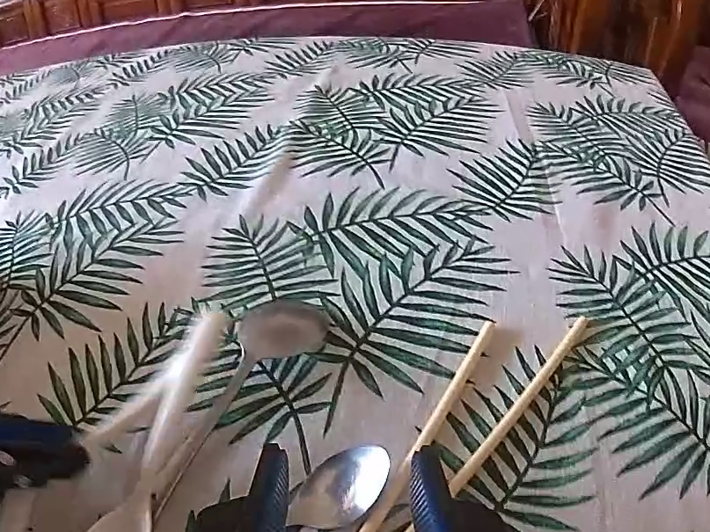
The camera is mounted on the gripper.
- how far away is the metal spoon at pixel (x=344, y=484) from the camera in this shot
Report lengths in m. Leave out the unit.
= 0.218
- How long is it, the metal spoon at pixel (x=344, y=484)? Report lengths in m. Leave out the unit.
= 0.046
